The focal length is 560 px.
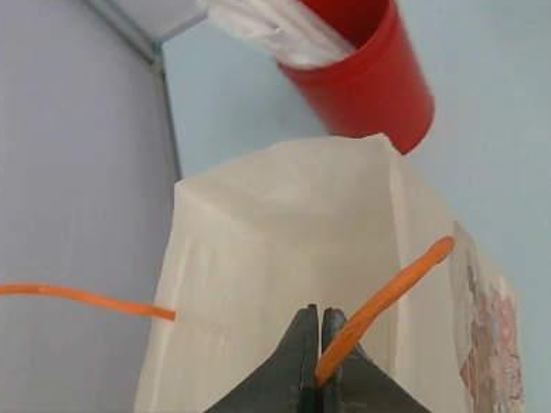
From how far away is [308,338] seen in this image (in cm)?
11.7

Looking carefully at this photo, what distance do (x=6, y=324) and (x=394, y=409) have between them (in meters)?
0.40

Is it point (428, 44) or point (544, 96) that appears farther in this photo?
point (428, 44)

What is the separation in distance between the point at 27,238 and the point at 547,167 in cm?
44.0

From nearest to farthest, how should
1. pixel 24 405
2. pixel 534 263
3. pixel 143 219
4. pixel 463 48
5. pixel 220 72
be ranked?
pixel 24 405
pixel 534 263
pixel 463 48
pixel 143 219
pixel 220 72

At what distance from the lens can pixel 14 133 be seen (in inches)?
19.93

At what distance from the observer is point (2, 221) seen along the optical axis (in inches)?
17.74

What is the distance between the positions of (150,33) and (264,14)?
0.38 m

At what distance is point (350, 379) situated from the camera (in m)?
0.09

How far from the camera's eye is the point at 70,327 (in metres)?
0.46

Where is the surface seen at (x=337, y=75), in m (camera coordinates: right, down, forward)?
(0.048, -0.098, 0.424)

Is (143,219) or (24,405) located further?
(143,219)

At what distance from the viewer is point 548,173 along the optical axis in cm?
46.1

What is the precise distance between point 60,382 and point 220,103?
370mm

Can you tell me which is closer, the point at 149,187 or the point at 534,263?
the point at 534,263

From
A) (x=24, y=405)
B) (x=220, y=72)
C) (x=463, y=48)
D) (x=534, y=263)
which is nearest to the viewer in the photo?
(x=24, y=405)

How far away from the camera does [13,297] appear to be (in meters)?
0.43

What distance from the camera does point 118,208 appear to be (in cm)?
59.1

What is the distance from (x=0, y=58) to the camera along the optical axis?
0.53 meters

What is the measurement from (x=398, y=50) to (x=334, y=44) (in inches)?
2.83

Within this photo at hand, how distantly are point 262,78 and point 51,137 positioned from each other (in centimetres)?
24.1

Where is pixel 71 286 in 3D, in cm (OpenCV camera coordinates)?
(-17.3, 6.9, 48.5)

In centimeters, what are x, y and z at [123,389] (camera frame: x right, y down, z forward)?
(-13.2, 16.1, 48.4)
